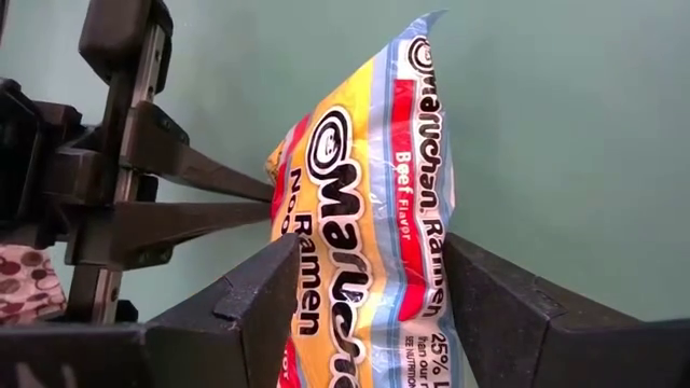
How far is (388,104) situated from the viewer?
0.330 ft

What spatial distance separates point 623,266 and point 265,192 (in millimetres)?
158

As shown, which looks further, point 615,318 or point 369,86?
point 369,86

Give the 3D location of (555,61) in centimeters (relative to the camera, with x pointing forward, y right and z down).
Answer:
(11.6, 7.1, -4.5)

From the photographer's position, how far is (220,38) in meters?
0.227

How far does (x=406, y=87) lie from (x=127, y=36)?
0.458 ft

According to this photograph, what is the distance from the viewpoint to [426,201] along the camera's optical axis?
0.315 feet

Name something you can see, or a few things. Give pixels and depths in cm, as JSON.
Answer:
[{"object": "beef-flavor Maruchan packet", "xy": [371, 216], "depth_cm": 9.9}]

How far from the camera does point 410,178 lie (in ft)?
0.317

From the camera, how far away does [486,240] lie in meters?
0.131

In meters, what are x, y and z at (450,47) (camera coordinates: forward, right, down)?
(0.137, 0.042, -0.058)

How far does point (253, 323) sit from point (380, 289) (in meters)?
0.043

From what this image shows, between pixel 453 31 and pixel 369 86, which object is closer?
pixel 369 86

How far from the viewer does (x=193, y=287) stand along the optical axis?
0.252m

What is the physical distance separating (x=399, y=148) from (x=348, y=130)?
0.70 inches

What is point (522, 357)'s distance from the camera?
2.57 inches

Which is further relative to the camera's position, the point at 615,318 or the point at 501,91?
the point at 501,91

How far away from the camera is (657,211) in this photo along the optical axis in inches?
4.00
